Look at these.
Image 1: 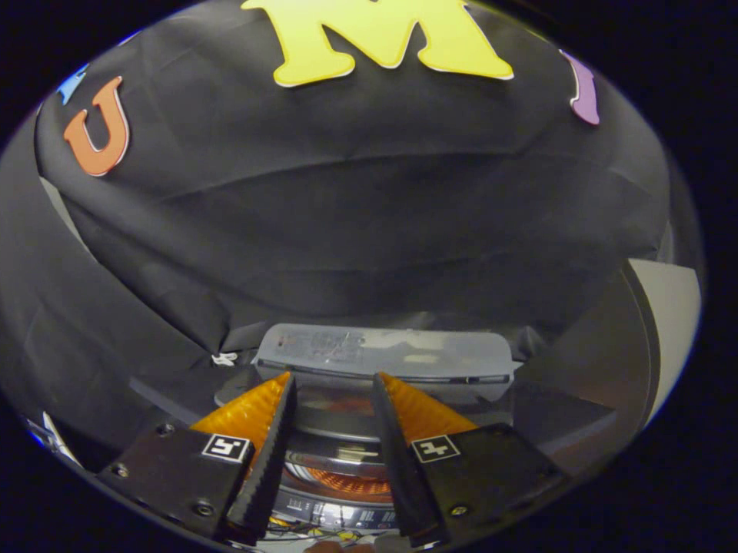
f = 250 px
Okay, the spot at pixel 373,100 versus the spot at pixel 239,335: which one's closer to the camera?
The spot at pixel 373,100
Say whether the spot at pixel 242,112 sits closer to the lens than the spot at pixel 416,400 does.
No
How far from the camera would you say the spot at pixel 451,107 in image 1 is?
27.8 cm
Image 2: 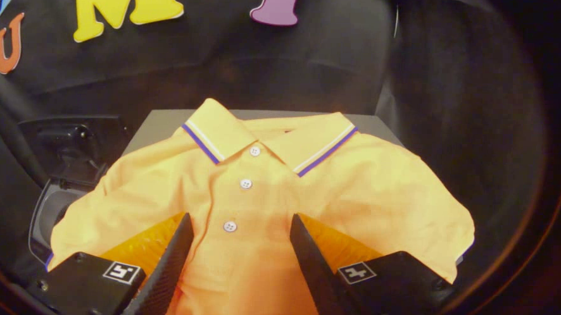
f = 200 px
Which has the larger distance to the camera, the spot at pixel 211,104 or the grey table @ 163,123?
The grey table @ 163,123
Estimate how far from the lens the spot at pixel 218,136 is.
17.7 cm
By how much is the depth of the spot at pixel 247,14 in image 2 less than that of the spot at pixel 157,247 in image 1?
13.5 cm
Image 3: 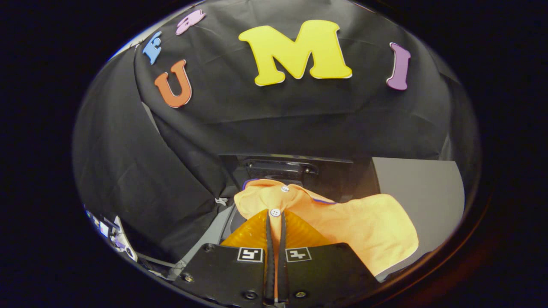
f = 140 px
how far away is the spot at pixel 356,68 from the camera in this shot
33.6 cm
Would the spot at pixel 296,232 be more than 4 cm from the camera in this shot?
Yes
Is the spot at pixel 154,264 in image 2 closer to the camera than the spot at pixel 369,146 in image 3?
Yes
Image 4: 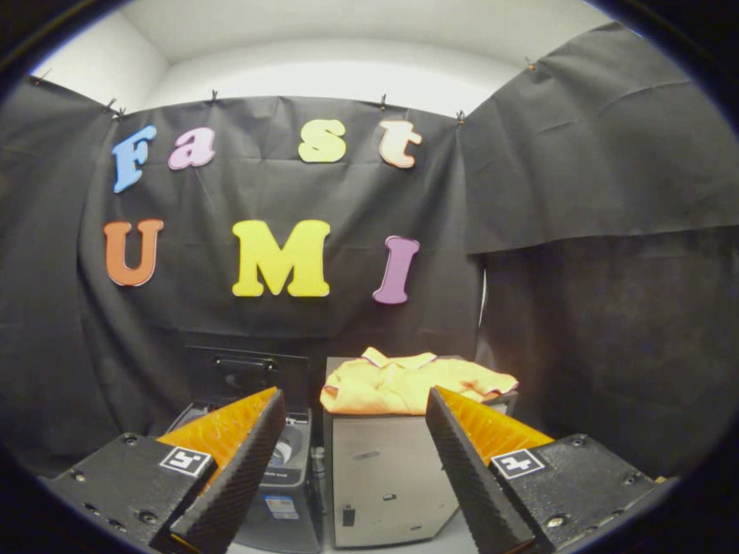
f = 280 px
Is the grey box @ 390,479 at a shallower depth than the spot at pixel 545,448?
No
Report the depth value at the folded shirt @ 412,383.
50.8 cm
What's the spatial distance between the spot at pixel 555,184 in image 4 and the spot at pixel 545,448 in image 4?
82.6 cm
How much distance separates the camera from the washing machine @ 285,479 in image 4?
43.5 cm
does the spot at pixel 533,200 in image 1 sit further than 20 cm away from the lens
Yes
